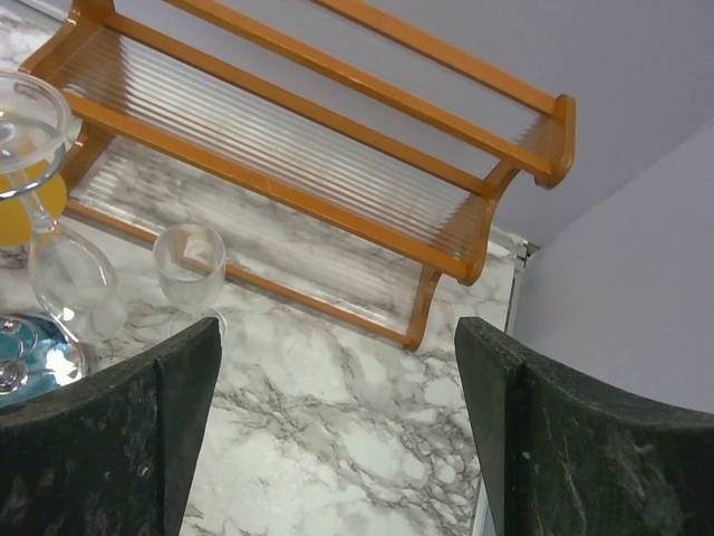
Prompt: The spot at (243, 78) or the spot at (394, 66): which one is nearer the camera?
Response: The spot at (394, 66)

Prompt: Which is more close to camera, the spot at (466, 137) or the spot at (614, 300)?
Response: The spot at (466, 137)

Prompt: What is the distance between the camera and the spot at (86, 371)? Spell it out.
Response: Forty-five centimetres

